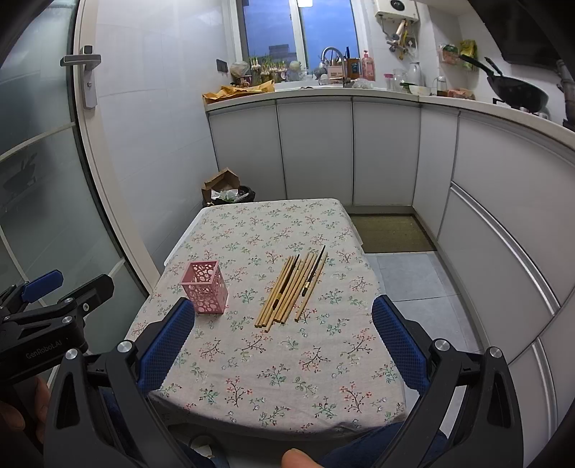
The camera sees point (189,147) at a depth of 96.2 cm.
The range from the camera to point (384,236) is 116.2 cm.
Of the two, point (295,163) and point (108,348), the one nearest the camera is point (108,348).
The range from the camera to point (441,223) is 88.7 cm.
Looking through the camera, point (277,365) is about 35.6 cm away.
